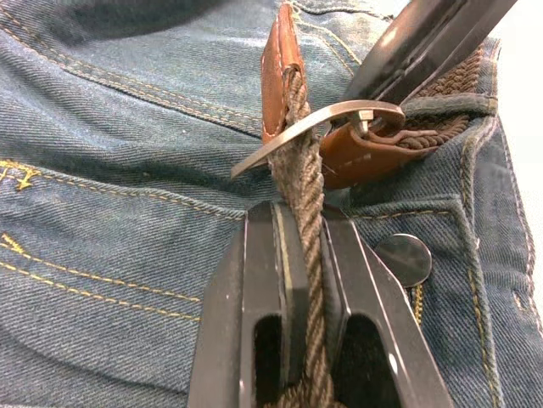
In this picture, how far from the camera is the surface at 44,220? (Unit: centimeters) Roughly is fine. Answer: 10 centimeters
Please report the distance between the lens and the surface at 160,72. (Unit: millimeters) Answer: 164 millimeters
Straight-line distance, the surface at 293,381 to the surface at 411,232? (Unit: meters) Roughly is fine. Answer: 0.06 meters
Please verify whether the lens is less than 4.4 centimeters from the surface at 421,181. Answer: No
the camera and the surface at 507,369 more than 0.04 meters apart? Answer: Yes
